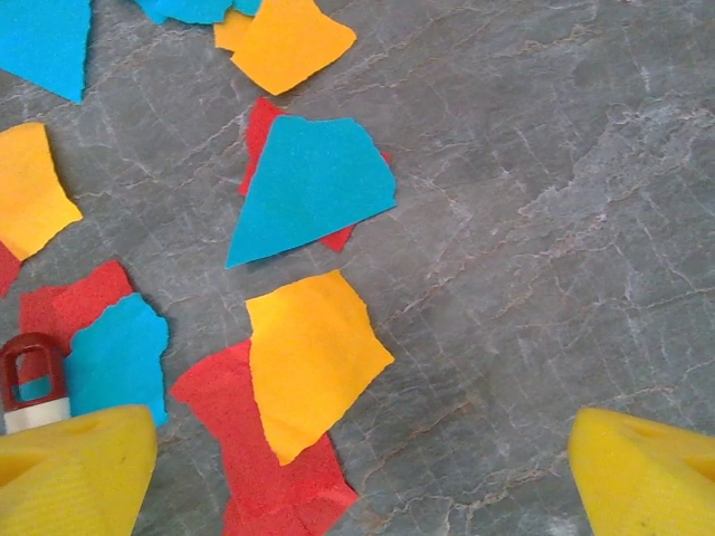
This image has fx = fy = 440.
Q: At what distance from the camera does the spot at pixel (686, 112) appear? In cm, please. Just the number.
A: 19.5
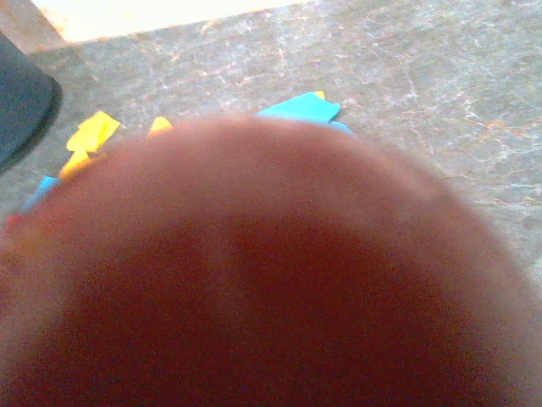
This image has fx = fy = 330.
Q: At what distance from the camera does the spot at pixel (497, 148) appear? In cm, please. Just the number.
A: 30.2
